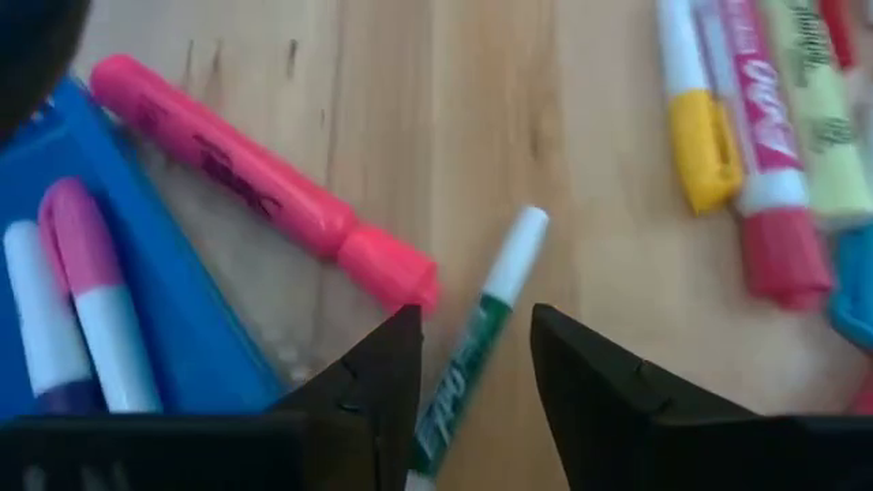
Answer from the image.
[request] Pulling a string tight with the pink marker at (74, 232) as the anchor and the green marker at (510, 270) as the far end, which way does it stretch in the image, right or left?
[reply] right
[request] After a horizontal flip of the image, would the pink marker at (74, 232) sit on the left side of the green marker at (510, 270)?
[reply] no
